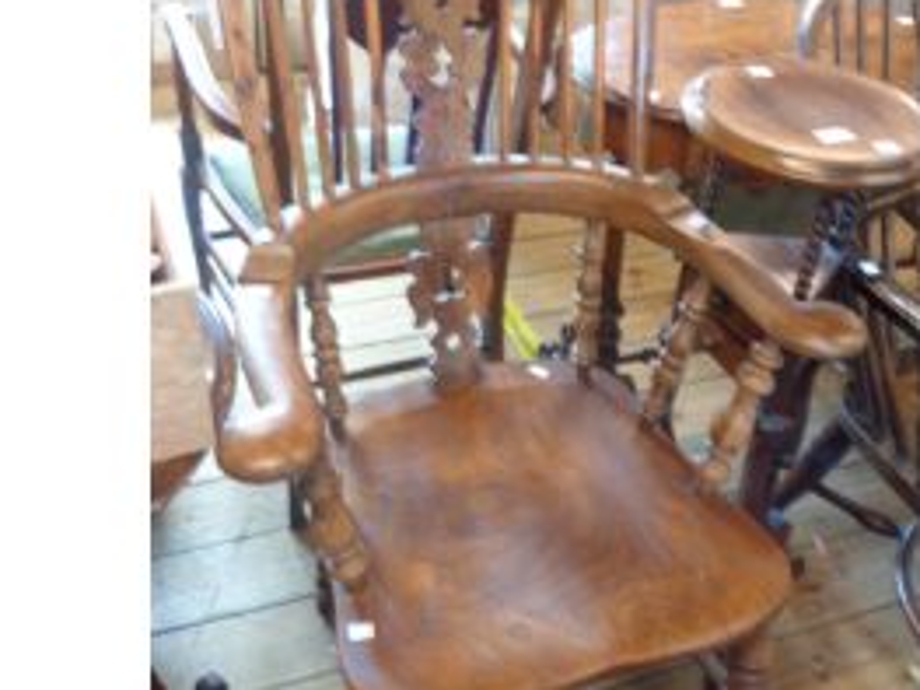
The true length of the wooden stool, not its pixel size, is 1.6 feet.
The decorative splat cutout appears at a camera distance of 5.0 feet.
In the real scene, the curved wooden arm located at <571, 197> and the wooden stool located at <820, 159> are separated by 0.9 feet, point to point.
